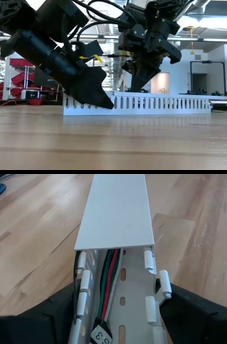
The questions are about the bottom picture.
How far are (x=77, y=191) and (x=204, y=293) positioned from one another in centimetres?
22.3

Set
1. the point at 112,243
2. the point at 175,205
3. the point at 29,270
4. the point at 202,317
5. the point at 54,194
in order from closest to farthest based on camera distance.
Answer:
the point at 202,317
the point at 112,243
the point at 29,270
the point at 175,205
the point at 54,194

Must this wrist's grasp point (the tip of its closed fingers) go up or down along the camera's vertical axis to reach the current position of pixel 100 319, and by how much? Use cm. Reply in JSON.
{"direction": "down", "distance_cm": 2.4}

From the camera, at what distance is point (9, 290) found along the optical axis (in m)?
0.145

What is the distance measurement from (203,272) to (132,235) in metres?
0.078

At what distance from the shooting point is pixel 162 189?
21.4cm

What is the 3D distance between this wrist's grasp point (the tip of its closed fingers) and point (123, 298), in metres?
0.018

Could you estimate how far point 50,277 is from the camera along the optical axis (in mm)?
148

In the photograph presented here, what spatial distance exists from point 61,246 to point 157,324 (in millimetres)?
135

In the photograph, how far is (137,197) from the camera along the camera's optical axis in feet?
0.393

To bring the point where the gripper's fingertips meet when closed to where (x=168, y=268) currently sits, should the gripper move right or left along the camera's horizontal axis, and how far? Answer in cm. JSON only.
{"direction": "right", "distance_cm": 4.3}

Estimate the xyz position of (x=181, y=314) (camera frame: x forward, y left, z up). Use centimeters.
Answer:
(7.5, -3.3, -2.7)

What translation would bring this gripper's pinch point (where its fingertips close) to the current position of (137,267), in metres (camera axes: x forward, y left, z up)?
(0.030, -0.016, 0.013)

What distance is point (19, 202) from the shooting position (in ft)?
0.820

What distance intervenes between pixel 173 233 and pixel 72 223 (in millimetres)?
121

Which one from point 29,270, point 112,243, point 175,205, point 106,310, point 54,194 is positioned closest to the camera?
point 112,243

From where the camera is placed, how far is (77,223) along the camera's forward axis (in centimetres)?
19.4

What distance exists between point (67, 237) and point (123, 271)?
8.5 centimetres

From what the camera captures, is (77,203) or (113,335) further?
(77,203)

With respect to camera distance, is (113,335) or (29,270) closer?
(113,335)

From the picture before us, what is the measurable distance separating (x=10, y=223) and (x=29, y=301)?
141mm

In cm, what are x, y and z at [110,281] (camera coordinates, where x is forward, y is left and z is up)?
(12.8, 0.3, -1.9)

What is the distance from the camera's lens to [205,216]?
17.1 centimetres

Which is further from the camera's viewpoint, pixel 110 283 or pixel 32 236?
pixel 32 236

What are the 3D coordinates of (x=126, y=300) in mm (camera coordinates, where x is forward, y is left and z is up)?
(122, -11, -33)

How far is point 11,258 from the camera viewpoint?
0.561 ft

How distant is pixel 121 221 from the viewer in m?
0.106
